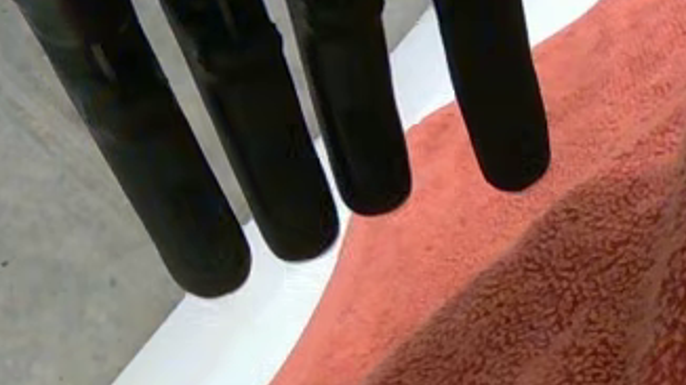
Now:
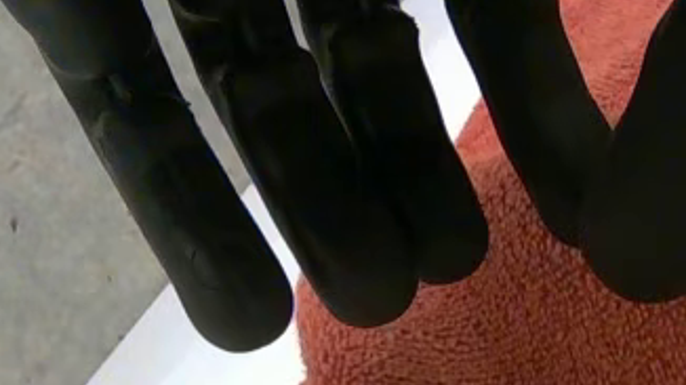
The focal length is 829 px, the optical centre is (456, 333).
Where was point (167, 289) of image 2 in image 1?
out of view
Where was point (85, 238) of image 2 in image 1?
out of view
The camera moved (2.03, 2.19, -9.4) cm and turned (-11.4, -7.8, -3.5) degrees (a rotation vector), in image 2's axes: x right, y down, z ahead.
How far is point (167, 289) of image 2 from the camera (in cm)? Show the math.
In image 1: out of view, so can't triangulate
Depth by eye: about 57.7 cm
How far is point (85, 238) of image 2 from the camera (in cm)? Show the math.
In image 1: out of view, so can't triangulate
Depth by eye: about 55.5 cm
